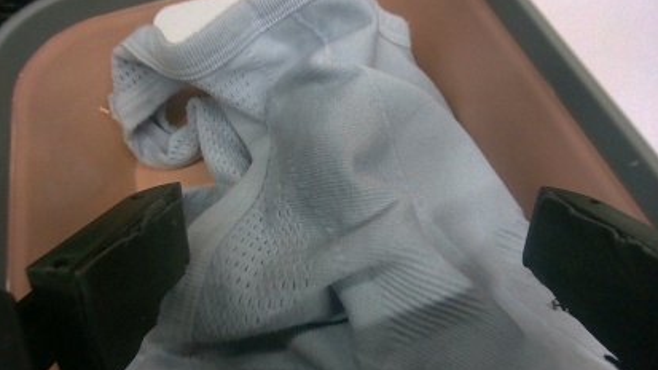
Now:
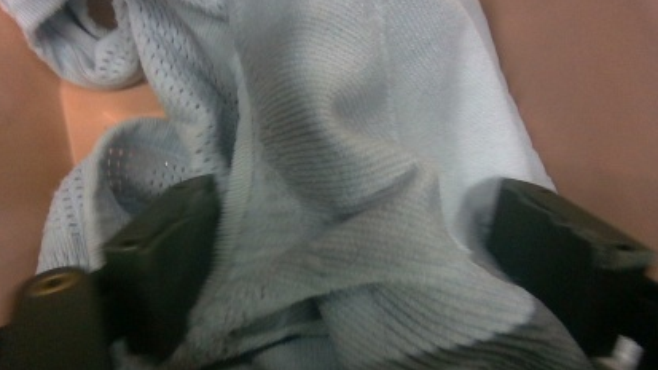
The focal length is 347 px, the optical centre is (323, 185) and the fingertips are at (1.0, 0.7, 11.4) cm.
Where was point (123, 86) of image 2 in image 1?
[184, 165]
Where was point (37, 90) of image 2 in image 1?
[121, 171]
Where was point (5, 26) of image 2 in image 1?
[110, 129]
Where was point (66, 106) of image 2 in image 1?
[138, 181]
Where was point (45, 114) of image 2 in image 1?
[126, 188]
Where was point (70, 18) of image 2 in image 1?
[153, 121]
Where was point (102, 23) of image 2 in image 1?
[174, 123]
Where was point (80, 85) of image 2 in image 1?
[152, 166]
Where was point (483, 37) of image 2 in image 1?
[451, 116]
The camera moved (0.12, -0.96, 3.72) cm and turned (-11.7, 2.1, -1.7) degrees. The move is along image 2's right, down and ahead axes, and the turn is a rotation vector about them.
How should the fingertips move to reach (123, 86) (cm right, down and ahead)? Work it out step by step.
Same point in image 1: (184, 165)
Lens distortion: small
Without the rotation = (184, 165) rotated by (11.7, -2.1, 1.7) degrees = (166, 87)
Parallax in x = 166 - 123 = 43 px
Pixels from centre = 166 - 323 = -157 px
Depth = (focal length · move right - pixels from centre · move ahead) / parallax = (347 · 0.12 - (-157) · 3.72) / 43 = (41.64 - (-584.04)) / 43 = 625.68 / 43 = 14.6 cm
Right of the camera = (x - centre x) · depth / focal length = (123 - 323) · 14.6 / 347 = -8.4 cm
Down from the camera = (y - centre y) · depth / focal length = (86 - 185) · 14.6 / 347 = -4.2 cm
Offset = (right, down, depth) - fingertips = (-8.4, -4.2, 14.6) - (1.0, 0.7, 11.4) = (-9.4, -4.9, 3.2) cm
Is that point where the fingertips would close? no
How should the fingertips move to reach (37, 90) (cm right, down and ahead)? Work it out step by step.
Same point in image 1: (121, 171)
Lens distortion: small
Without the rotation = (121, 171) rotated by (11.7, -2.1, 1.7) degrees = (98, 91)
Parallax in x = 98 - 37 = 61 px
Pixels from centre = 98 - 323 = -225 px
Depth = (focal length · move right - pixels from centre · move ahead) / parallax = (347 · 0.12 - (-225) · 3.72) / 61 = (41.64 - (-837)) / 61 = 878.64 / 61 = 14.4 cm
Right of the camera = (x - centre x) · depth / focal length = (37 - 323) · 14.4 / 347 = -11.9 cm
Down from the camera = (y - centre y) · depth / focal length = (90 - 185) · 14.4 / 347 = -3.9 cm
Offset = (right, down, depth) - fingertips = (-11.9, -3.9, 14.4) - (1.0, 0.7, 11.4) = (-12.9, -4.6, 3.0) cm
Is that point where the fingertips would close? no
